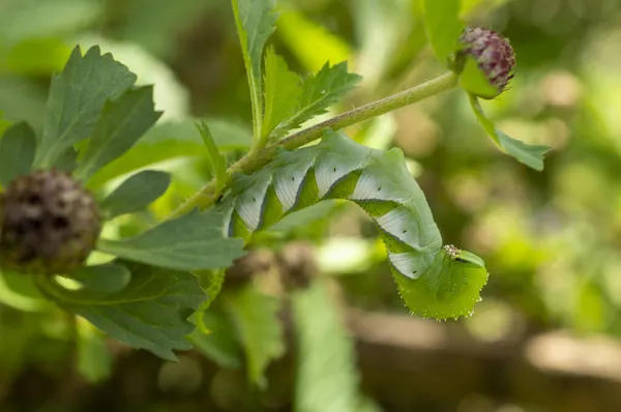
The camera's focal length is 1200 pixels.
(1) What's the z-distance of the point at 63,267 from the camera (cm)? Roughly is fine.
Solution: 24 centimeters.
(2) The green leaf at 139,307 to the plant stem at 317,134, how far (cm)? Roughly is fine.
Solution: 5 centimeters.
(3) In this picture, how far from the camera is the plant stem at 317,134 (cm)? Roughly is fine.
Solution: 26 centimeters.
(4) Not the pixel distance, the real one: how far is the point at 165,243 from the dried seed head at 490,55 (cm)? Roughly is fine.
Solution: 8 centimeters.
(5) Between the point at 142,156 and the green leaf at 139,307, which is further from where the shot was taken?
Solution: The point at 142,156.
